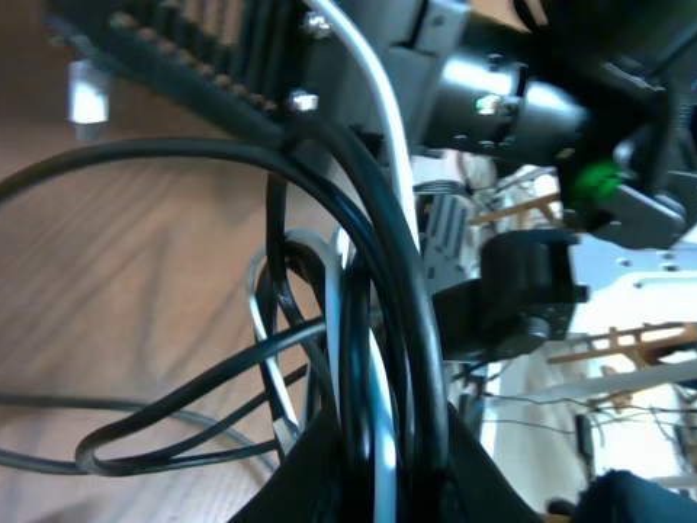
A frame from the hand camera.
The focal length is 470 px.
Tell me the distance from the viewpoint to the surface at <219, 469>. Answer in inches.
12 in

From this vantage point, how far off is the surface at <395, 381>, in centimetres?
8 cm

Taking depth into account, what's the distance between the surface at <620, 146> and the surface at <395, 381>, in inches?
6 in

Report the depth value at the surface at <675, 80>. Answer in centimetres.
16 cm

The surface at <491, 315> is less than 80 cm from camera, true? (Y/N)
Y

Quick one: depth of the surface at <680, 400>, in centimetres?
249 cm

